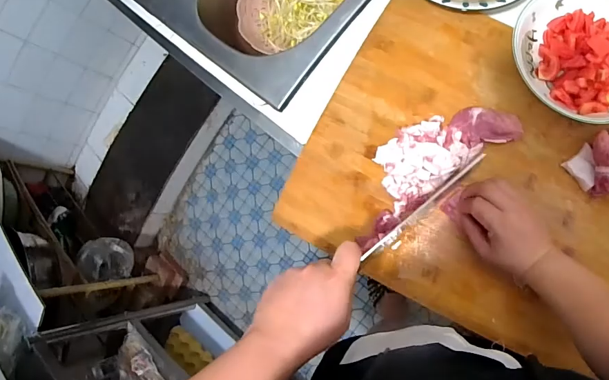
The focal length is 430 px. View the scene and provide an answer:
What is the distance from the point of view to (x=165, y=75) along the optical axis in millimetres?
1508

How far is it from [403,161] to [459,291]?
0.168 m

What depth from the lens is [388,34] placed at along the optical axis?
1.721 feet

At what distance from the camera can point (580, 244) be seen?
1.386 feet

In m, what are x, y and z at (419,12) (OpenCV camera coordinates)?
(0.137, -0.236, 0.512)

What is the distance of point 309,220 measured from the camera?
541mm

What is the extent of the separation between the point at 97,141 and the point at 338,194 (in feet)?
4.773

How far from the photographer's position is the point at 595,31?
40.1cm

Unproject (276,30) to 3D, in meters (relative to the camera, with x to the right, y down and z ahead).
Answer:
(-0.067, -0.296, 0.764)

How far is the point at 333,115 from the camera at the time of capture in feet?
1.774

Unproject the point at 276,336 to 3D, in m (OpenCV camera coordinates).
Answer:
(-0.028, 0.120, 0.344)

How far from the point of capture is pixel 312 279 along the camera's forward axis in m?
0.369

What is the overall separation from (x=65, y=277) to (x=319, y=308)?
3.611 ft

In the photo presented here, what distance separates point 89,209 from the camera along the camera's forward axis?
161.8 centimetres

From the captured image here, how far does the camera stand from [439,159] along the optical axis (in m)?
0.471
